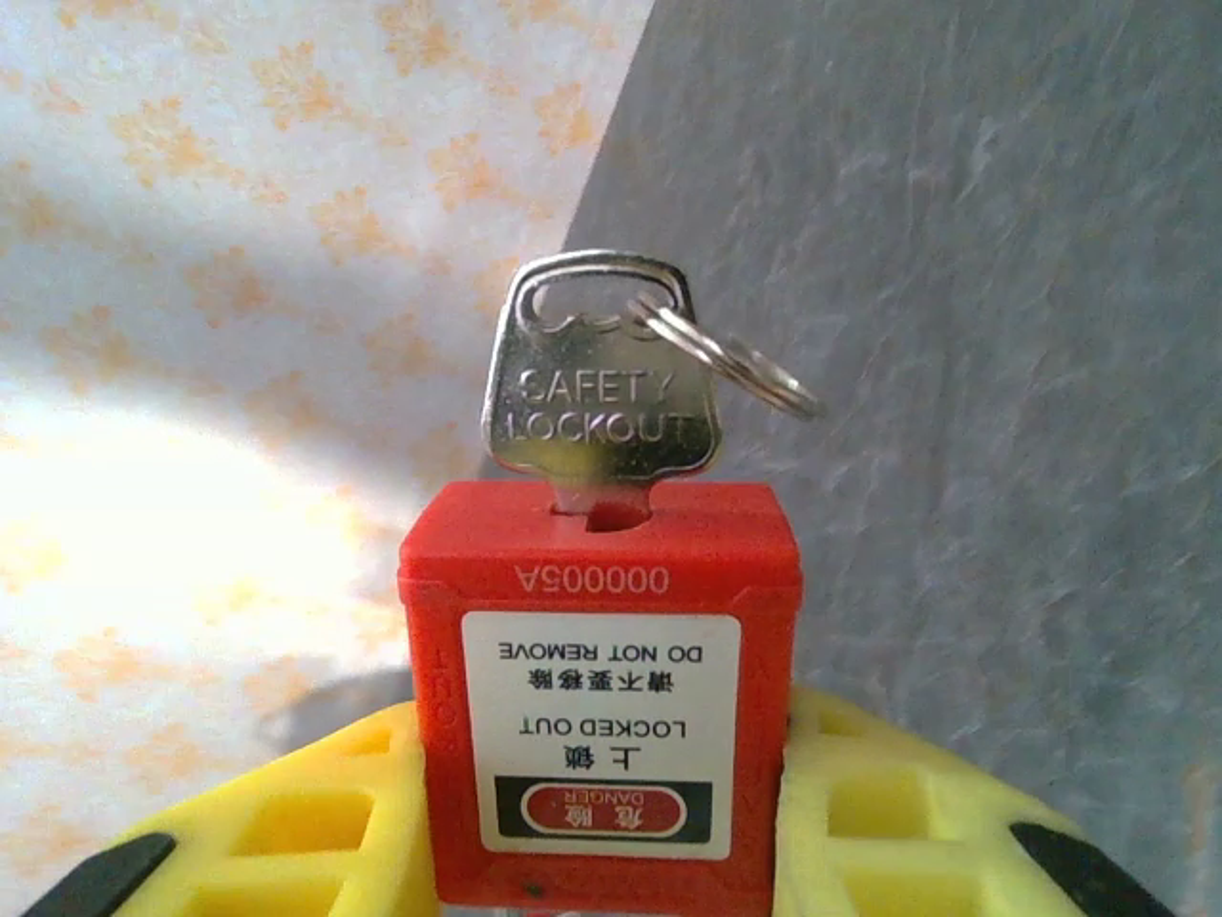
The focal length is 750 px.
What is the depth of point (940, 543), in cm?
26.2
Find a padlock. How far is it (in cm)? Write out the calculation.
Position in the image: (604, 606)
Edge pixels: (399, 570), (800, 594)
Span in pixels = √((800 - 399)² + (594 - 570)²) = 402 px
Physical span ≈ 3.7 cm
Depth = focal length · physical span / span in pixels = 750 · 3.7 / 402 = 6.9 cm
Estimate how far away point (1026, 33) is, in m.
0.291
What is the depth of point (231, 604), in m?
0.565
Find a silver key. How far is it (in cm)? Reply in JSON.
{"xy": [600, 409], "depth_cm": 7.5}
